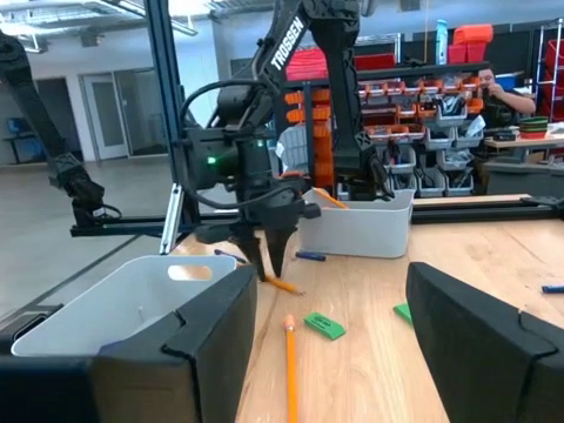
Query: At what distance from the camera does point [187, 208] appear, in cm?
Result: 79.4 centimetres, roughly.
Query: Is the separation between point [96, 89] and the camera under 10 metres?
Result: yes
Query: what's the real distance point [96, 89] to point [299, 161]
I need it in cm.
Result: Close to 340.9 centimetres.
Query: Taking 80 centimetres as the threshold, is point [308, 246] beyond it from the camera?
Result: no
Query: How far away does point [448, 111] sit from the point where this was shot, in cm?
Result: Approximately 209.8 centimetres.
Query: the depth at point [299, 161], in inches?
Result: About 113.3 inches from the camera.
